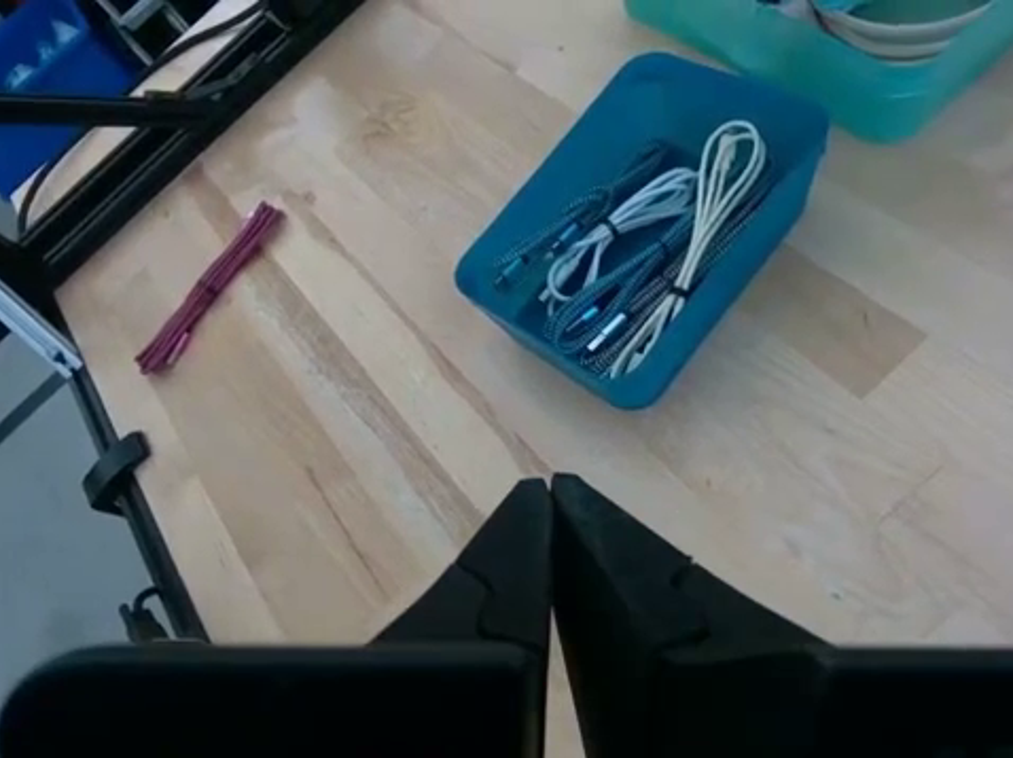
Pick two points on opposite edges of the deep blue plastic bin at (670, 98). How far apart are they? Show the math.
True span ≈ 13.3 cm
Opposite edges: (561, 140), (745, 283)
Span in pixels = sqrt((745 - 561)^2 + (283 - 140)^2) = 233 px
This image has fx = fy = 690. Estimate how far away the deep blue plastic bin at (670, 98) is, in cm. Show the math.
Depth = focal length * true span / span in pixels = 690 * 13.3 / 233 = 39.4 cm
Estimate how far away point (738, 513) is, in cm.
35.1
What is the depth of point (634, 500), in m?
0.373
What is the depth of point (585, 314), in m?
0.404
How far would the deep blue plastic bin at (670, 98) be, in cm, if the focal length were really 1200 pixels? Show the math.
Depth = focal length * true span / span in pixels = 1200 * 13.3 / 233 = 68.5 cm
